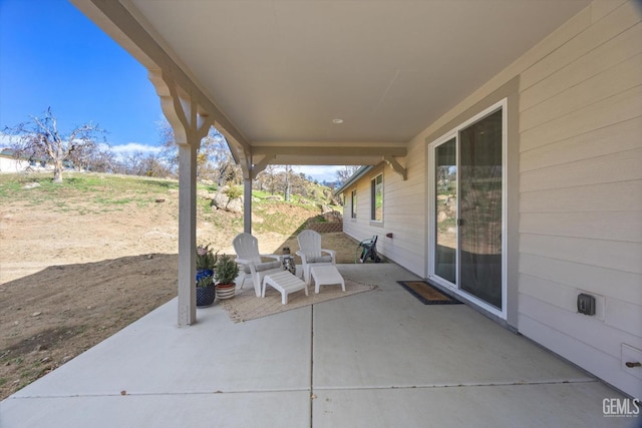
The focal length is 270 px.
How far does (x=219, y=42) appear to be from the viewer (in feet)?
7.63

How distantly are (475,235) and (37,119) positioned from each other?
65.7 feet

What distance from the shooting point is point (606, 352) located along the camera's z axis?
180 centimetres

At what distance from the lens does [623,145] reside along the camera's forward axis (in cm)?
169

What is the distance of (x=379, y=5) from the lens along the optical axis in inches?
74.4

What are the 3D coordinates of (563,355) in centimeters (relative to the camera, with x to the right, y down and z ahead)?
(193, 113, 211)

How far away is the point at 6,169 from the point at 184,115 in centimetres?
2698

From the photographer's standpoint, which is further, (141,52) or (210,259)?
(210,259)

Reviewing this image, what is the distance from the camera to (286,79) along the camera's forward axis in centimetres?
297

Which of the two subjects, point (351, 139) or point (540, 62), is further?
point (351, 139)

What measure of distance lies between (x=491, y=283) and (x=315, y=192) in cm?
3018

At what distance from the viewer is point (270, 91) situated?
10.7 ft

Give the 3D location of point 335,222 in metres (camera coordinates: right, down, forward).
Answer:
(0.92, 0.51, 16.81)

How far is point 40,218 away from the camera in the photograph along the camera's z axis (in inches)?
406

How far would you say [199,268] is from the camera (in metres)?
3.48

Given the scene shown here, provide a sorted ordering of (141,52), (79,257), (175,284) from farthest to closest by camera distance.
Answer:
1. (79,257)
2. (175,284)
3. (141,52)

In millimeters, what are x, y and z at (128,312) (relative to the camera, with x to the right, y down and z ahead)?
(-2572, 1316, 3551)

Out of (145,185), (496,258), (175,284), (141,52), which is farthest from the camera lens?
(145,185)

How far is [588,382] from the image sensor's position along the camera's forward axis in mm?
1848

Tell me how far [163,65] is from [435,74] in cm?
269

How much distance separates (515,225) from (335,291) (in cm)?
247

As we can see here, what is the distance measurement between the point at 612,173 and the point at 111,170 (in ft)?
107
